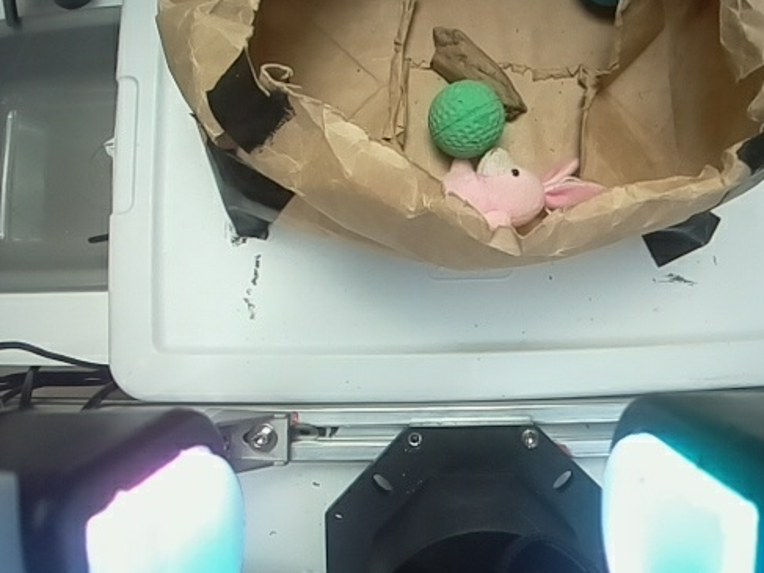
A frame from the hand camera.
**Suppose the wrist-camera picture is spun 180 degrees. Of the white lid near (476, 324) or the green ball near (466, 121), which ends up closer to the image's bottom?**
The green ball.

**Viewed in portrait after an anticlockwise quarter-turn, does the bunny near (509, 190) lie toward the bottom or top?**
Top.

**Sliding the camera sideways to centre the bunny near (509, 190), which way should it move, right or left?**
Right.

